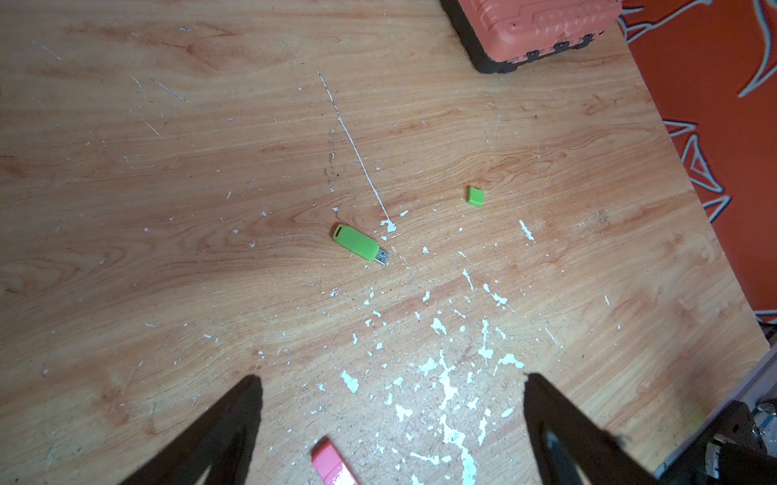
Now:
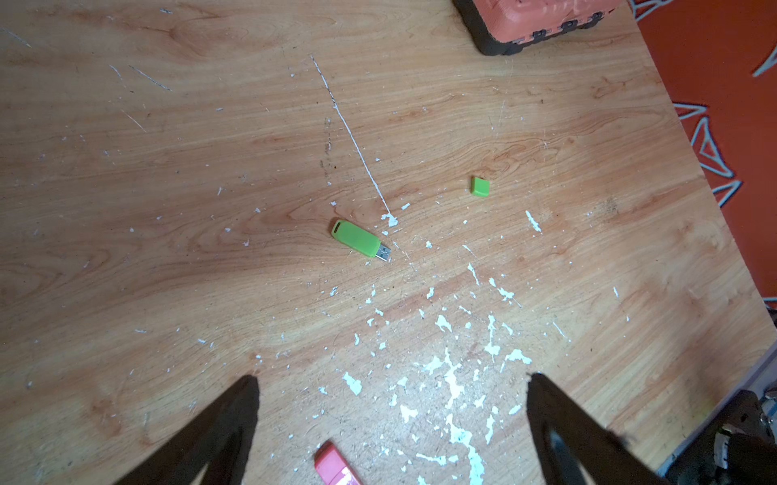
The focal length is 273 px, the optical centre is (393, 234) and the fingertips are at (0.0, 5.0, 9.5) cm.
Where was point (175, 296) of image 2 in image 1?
[184, 292]
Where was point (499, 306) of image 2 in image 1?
[492, 311]
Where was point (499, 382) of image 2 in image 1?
[492, 385]
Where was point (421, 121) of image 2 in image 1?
[420, 134]
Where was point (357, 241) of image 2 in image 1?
[357, 245]
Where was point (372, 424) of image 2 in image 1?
[368, 422]
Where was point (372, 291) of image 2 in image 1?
[370, 293]
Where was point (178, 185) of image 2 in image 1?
[190, 189]
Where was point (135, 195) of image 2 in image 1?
[150, 197]
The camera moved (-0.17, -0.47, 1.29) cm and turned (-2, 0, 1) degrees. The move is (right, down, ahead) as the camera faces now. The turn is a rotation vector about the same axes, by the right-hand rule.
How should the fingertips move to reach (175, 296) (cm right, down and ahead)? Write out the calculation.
Same point in image 1: (184, 292)
Lens distortion: small
With the camera's turn undone = (184, 292) rotated by (2, 0, -1) degrees = (186, 286)
Shift in x = 186 - 175 = 11 px
Pixels from centre = 186 - 393 = -207 px
Depth = (focal length · move right - pixels from centre · move ahead) / shift = (273 · (-0.17) - (-207) · 1.29) / 11 = (-46.41 - (-267.03)) / 11 = 220.62 / 11 = 20.1 cm
Right of the camera ≈ -16.1 cm
Down from the camera ≈ 4.3 cm
From the fingertips = (right, down, depth) - fingertips = (-16.1, 4.3, 20.1) - (0.0, 5.0, 9.5) = (-16.1, -0.7, 10.6) cm
If I closed now, would that point be between the fingertips? no
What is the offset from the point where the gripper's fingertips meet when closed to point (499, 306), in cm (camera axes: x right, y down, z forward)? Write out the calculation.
Same point in image 1: (492, 311)
Lens distortion: small
With the camera's turn undone = (492, 311) rotated by (2, 0, -1) degrees = (492, 299)
Shift in x = 492 - 499 = -7 px, too small to triangulate
Depth ≈ 28.4 cm
Right of the camera ≈ 11.1 cm
Down from the camera ≈ 7.0 cm
From the fingertips = (right, down, depth) - fingertips = (11.1, 7.0, 28.4) - (0.0, 5.0, 9.5) = (11.1, 2.0, 18.9) cm
If I closed now, would that point be between the fingertips? no
